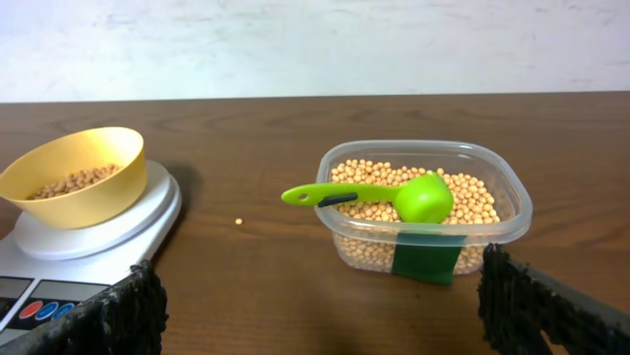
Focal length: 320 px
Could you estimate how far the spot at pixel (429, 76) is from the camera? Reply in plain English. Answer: Maybe 54.7 cm.
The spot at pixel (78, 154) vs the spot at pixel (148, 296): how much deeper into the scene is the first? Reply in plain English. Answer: It's 25.5 cm farther away.
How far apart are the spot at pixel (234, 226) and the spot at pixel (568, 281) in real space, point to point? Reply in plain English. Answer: ~29.9 cm
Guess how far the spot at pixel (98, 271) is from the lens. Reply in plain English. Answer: That's 26.5 cm.
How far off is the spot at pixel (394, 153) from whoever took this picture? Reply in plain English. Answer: It's about 30.5 cm away.
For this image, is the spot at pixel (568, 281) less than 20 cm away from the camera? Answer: No
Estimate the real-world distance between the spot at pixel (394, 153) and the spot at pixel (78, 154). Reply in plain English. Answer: It comes to 33.0 cm.
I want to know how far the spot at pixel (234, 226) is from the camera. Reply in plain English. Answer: 33.1 cm from the camera.
